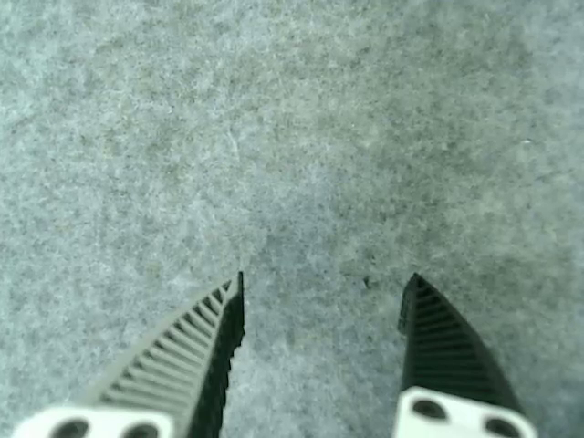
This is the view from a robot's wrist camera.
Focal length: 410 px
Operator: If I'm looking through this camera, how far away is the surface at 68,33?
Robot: 0.157 m.
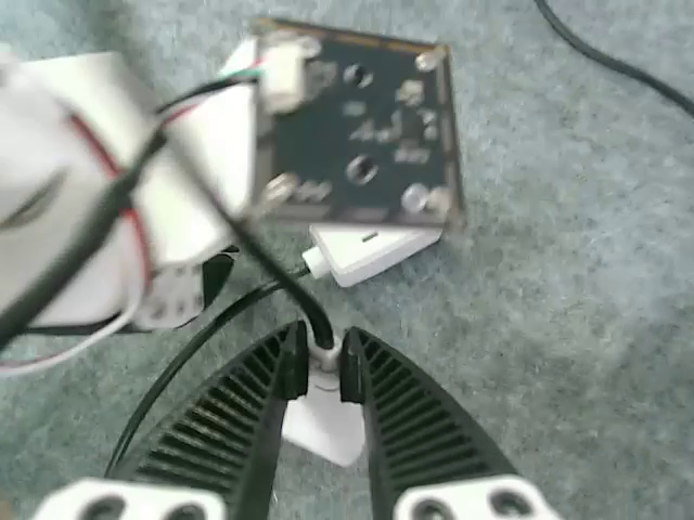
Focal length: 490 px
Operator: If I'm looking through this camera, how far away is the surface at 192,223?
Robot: 0.104 m.
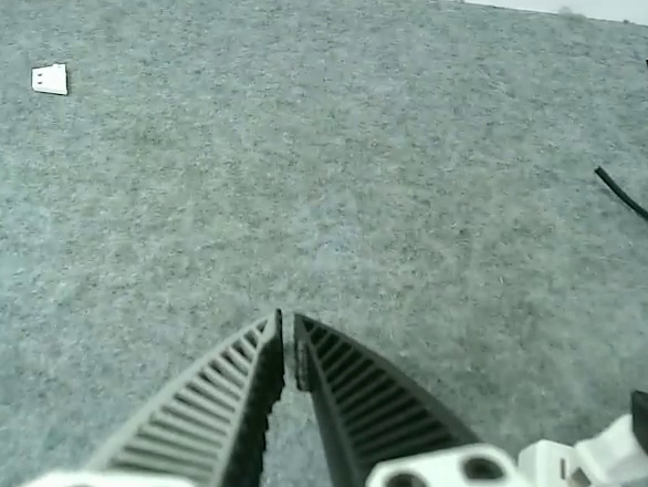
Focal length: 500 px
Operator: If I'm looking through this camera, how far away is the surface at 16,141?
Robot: 0.275 m.
